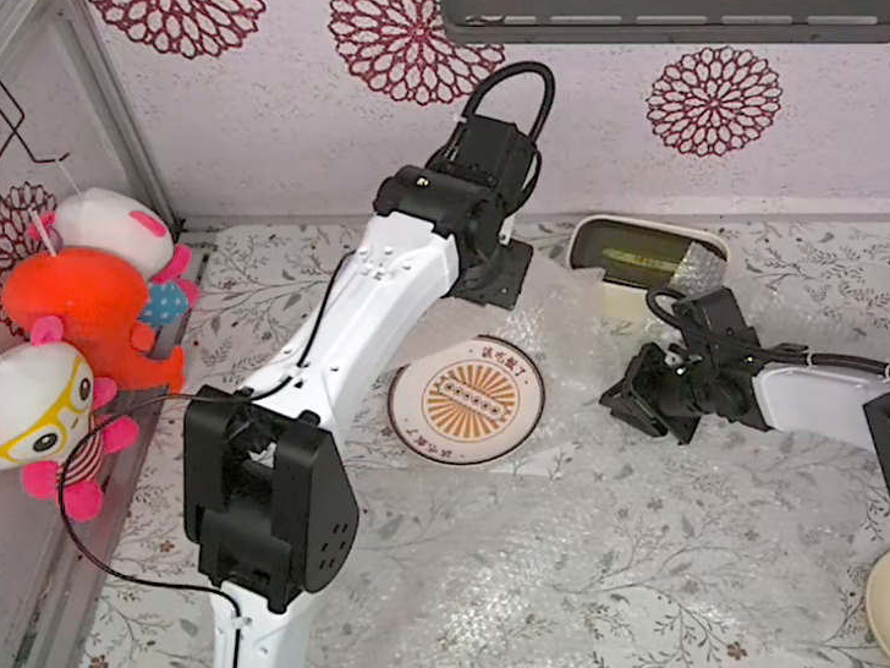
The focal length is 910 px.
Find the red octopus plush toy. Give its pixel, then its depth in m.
(54, 283), 0.908 m
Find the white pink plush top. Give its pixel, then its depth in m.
(99, 218), 0.959 m
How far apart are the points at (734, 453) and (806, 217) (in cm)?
40.0
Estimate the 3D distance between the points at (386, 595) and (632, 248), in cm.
50.3
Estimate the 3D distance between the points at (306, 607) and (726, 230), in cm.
81.5
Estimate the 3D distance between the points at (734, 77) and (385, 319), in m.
0.688
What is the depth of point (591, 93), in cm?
113.8
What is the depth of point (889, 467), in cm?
61.4
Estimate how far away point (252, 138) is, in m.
1.175
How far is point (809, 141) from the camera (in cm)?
119.9
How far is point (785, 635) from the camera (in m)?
0.882
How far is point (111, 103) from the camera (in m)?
1.097
